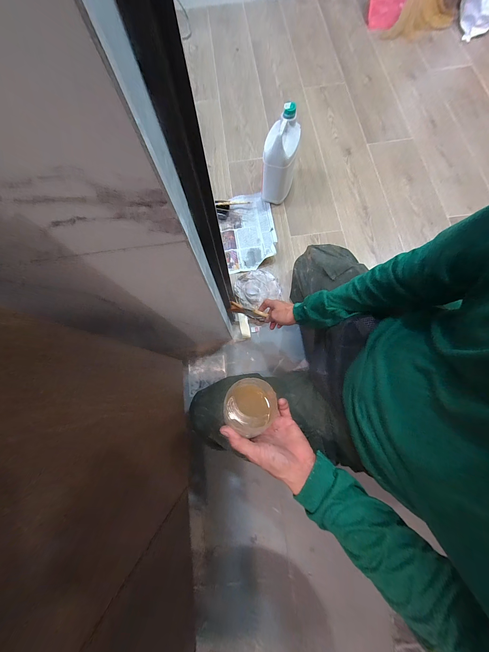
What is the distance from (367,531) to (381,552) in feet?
0.07

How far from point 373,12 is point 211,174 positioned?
1718mm

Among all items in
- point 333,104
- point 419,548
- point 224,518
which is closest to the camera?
point 419,548

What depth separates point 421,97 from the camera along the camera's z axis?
3.650 feet

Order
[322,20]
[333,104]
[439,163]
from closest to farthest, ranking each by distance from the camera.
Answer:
[439,163] → [333,104] → [322,20]

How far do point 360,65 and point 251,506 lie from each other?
2082mm

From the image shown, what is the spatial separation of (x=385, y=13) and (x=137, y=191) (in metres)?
2.45

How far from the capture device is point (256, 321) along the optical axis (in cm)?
81.9

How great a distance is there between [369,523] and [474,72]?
6.802 feet

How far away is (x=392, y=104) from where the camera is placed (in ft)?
3.56

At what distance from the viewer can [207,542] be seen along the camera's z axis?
0.65 meters

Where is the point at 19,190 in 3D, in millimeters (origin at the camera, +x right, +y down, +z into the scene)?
(-172, -104, 171)

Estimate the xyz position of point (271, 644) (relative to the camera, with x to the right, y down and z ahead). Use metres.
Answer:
(0.072, 0.859, 0.602)

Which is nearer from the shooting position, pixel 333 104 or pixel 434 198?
pixel 434 198

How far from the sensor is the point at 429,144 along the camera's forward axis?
102.1 cm

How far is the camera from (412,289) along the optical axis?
37.0 cm

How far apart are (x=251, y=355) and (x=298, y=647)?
78.4cm

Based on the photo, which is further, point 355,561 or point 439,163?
point 439,163

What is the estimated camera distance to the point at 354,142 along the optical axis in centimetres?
104.3

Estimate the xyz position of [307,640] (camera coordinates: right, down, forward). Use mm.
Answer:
(168, 832, 591)

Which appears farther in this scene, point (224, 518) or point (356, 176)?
point (356, 176)

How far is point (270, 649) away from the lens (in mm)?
599

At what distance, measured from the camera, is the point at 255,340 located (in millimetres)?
807
